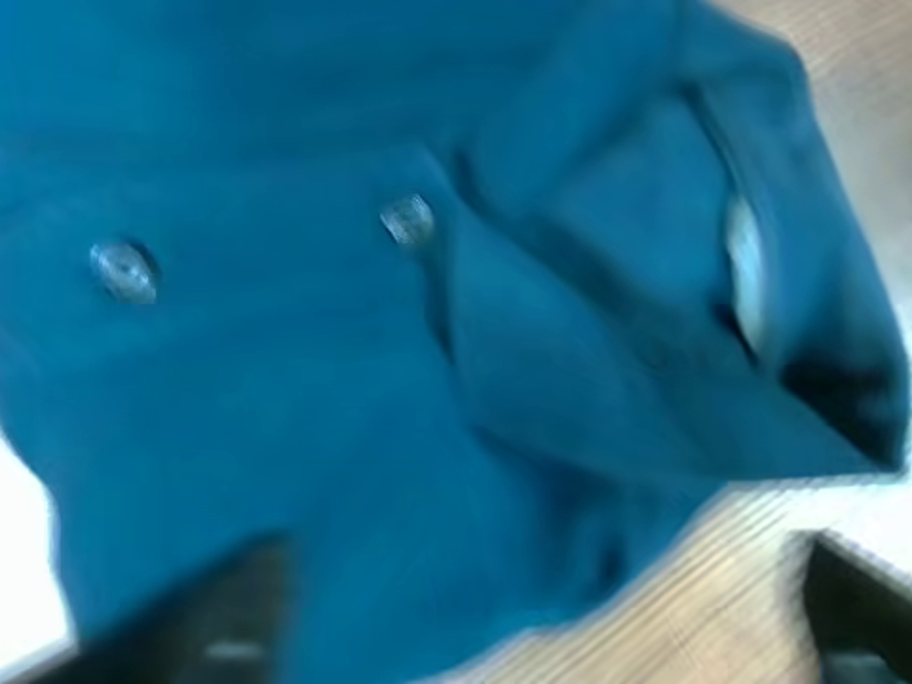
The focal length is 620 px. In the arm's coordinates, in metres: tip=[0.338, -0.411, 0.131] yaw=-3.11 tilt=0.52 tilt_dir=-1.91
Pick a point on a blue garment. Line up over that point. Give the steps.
Blue garment: at (462, 409)
Where the gripper would land: (467, 442)
Offset right in the image ≈ -0.002 m
Offset up in the image ≈ 0.013 m
Image right, in the arm's axes = (cos(yaw), sin(yaw)) = (cos(-3.11), sin(-3.11)) = (-1.000, -0.032)
Image up, in the arm's axes = (-sin(yaw), cos(yaw)) = (0.032, -1.000)
Move = offset right · image right + offset up · image up = -0.002 · (-1.000, -0.032) + 0.013 · (0.032, -1.000) = (0.002, -0.013) m
Target = tip + move = (0.338, -0.411) + (0.002, -0.013) = (0.340, -0.424) m
Distance to move = √(0.002² + (-0.013)²) = 0.013 m
Already lined up (within 0.02 m)? 0.013 < 0.02, so yes
